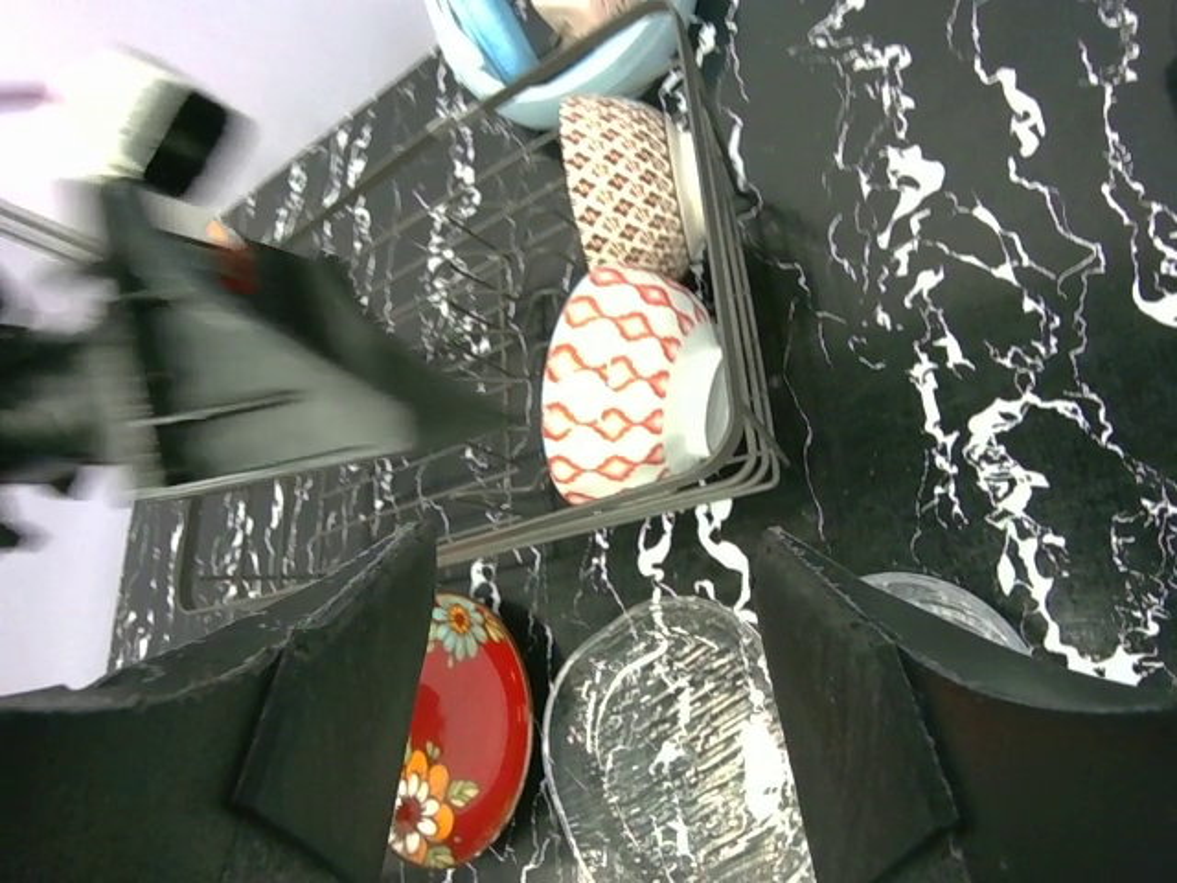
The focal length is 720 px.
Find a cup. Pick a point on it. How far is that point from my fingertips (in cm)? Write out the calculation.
Where the fingertips would meet: pixel (587, 543), depth ≈ 14.9 cm
Cup: pixel (635, 378), depth ≈ 28.6 cm
Ahead = object depth − fingertip depth = 28.6 − 14.9 = 13.7 cm
Right of the fingertips ≈ 1.7 cm
Down from the fingertips ≈ -4.8 cm
Total distance = √(ahead² + right² + down²) = √(13.7² + 1.7² + (-4.8)²) = 14.6 cm
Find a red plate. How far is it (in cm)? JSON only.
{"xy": [468, 753], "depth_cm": 43.3}
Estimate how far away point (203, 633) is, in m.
0.654
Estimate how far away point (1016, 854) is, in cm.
6.0
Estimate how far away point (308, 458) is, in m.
0.220
